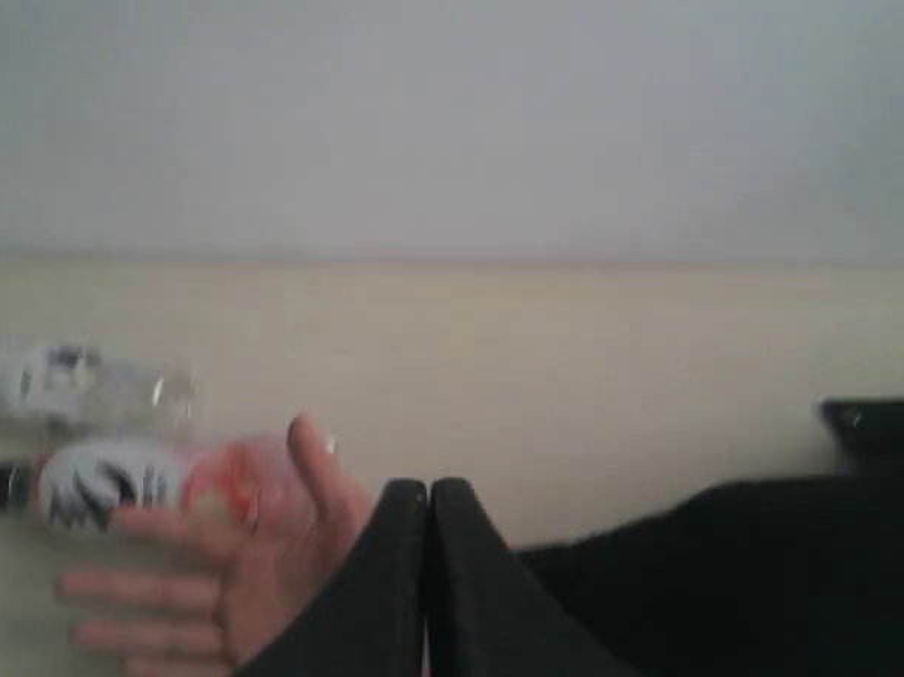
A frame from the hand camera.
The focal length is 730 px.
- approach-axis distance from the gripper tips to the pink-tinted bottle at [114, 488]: 264 millimeters
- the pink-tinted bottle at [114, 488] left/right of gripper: left
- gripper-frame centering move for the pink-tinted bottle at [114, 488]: 175 millimeters left and 158 millimeters down
